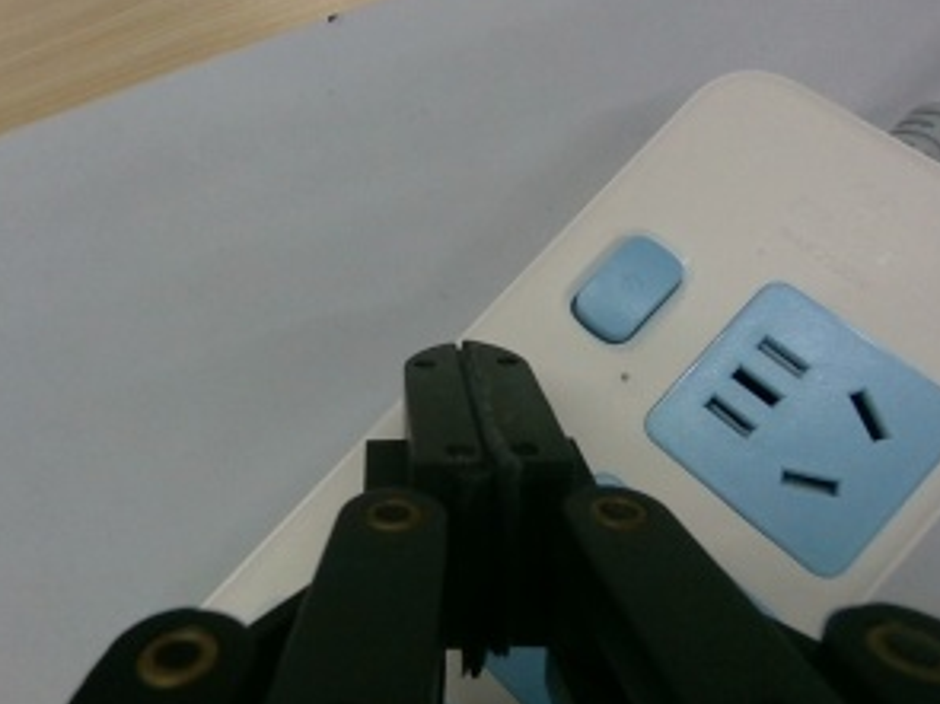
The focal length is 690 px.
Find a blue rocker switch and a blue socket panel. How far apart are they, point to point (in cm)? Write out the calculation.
Blue rocker switch: at (629, 288), depth ≈ 11.3 cm
Blue socket panel: at (810, 428), depth ≈ 10.3 cm
Gap across the image ≈ 3.3 cm
Depth gap = 11.3 - 10.3 = 1.0 cm
Distance = √(gap across the image² + depth gap²) = √(3.3² + 1.0²) = 3.4 cm
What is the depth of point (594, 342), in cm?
11.3
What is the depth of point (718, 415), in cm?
10.6
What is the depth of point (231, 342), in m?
0.158
